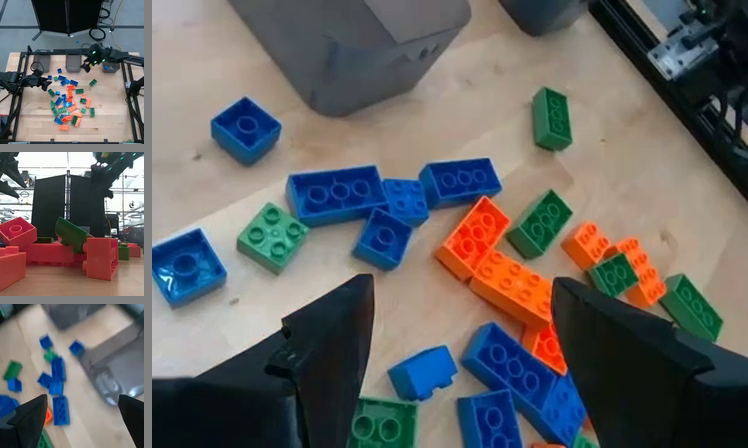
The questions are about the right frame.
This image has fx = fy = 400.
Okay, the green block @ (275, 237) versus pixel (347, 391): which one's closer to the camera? pixel (347, 391)
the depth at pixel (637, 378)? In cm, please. 7.1 centimetres
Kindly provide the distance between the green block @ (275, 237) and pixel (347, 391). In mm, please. 186 millimetres
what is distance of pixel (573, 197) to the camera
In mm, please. 428 millimetres
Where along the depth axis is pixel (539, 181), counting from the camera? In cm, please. 41.4 centimetres
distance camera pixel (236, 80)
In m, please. 0.293 metres
